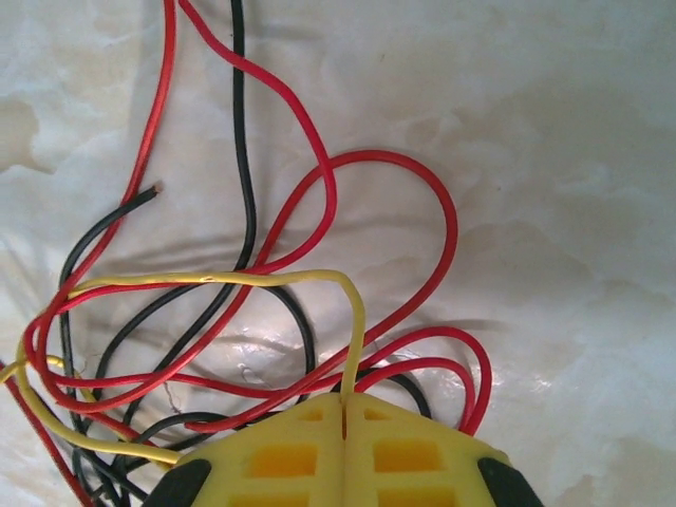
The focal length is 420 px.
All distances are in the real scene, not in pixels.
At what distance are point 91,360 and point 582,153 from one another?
188 millimetres

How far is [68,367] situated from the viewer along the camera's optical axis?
0.163m

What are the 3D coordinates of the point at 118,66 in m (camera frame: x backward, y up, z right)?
(-0.135, 0.063, -0.072)

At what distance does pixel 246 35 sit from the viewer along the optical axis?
123 millimetres

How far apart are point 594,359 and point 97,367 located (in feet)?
0.589

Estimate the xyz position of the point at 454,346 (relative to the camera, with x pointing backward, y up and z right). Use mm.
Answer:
(-130, -28, 37)

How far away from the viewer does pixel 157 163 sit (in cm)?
14.0

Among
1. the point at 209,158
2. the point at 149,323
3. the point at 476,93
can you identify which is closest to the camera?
the point at 476,93

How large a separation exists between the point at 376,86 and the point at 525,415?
11.0 centimetres

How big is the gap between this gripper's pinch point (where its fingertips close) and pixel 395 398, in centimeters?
5.1

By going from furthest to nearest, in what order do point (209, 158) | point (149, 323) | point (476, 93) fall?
point (149, 323), point (209, 158), point (476, 93)

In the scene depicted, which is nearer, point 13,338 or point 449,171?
point 449,171

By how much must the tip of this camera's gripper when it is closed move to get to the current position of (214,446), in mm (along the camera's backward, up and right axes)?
(26, 5, -21)

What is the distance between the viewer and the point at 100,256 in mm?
154

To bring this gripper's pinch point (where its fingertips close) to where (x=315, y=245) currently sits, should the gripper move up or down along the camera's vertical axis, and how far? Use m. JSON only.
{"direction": "up", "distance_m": 0.039}

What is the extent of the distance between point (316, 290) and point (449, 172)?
0.182 feet

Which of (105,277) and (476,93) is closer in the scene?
(476,93)

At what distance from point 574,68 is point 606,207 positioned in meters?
0.038

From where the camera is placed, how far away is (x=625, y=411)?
12.2 cm

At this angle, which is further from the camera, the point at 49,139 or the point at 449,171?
the point at 49,139

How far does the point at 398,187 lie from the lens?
12.3 cm

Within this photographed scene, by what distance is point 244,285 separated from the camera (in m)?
0.140

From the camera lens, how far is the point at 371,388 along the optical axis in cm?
14.0

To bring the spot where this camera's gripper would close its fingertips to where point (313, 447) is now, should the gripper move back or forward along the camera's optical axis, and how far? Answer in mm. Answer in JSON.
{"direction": "back", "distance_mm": 25}

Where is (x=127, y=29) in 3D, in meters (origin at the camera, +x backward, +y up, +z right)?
(-0.131, 0.073, -0.067)

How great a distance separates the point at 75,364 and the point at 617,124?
0.207 metres

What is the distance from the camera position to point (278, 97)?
12.5 cm
